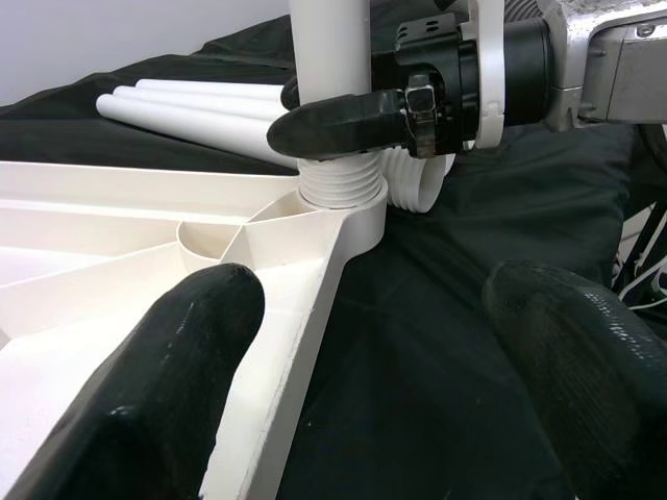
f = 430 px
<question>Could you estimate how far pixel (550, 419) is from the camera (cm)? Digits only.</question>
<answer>7.6</answer>
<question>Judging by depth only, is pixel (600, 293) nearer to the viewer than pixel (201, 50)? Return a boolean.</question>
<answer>true</answer>
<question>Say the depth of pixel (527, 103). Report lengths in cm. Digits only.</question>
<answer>19.7</answer>
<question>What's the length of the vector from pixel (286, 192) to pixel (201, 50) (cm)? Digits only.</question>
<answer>55.6</answer>
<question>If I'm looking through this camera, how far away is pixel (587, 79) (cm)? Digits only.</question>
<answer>18.8</answer>
